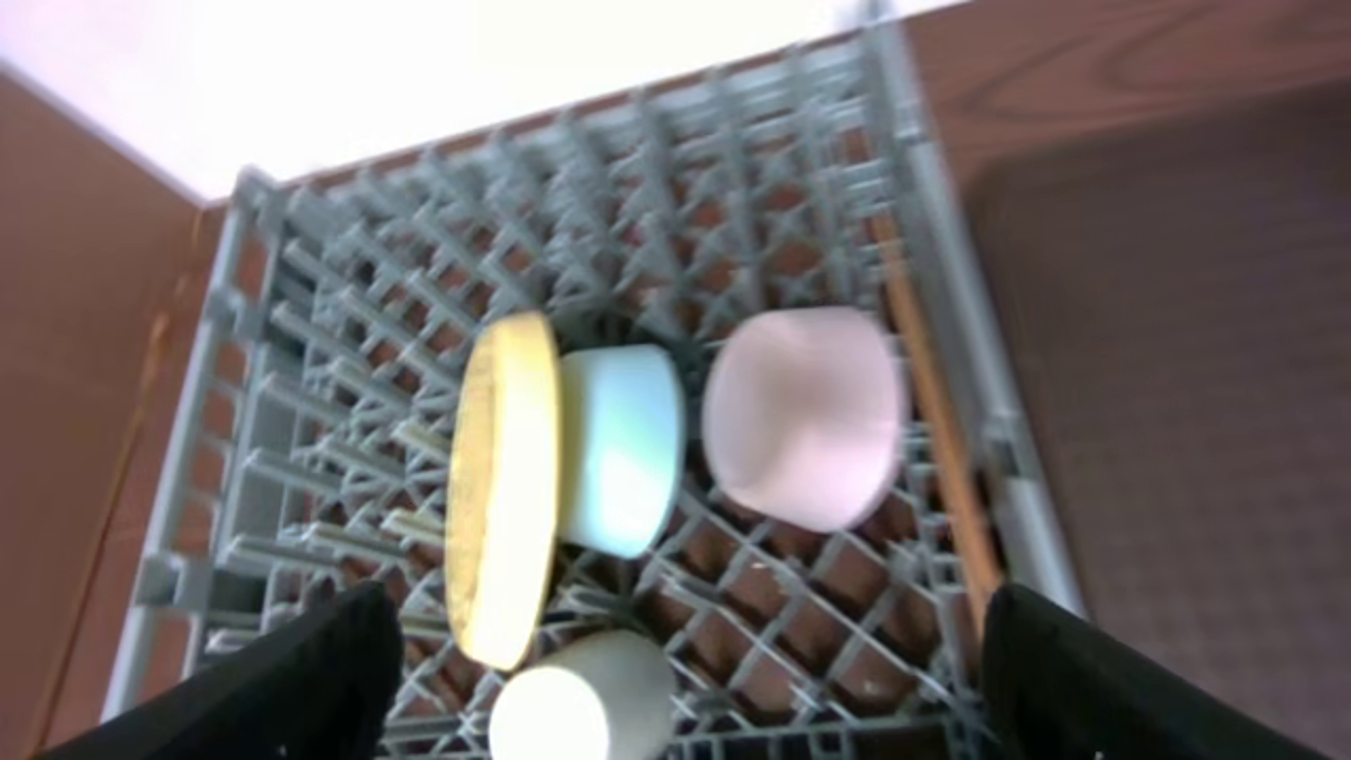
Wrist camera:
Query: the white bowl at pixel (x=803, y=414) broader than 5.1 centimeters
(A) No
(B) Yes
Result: B
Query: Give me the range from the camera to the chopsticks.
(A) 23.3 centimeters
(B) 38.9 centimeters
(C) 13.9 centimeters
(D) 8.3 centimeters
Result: B
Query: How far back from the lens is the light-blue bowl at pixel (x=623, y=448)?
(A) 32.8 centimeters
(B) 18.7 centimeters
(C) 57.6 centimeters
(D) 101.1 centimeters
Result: A
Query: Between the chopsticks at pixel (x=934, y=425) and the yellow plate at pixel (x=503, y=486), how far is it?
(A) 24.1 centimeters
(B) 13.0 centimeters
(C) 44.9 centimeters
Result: A
